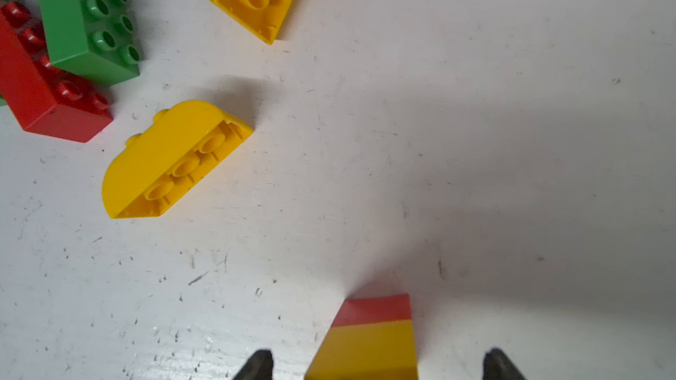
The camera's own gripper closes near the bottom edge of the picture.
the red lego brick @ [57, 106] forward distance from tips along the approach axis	3.5 inches
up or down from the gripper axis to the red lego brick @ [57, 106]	up
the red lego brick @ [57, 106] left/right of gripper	left
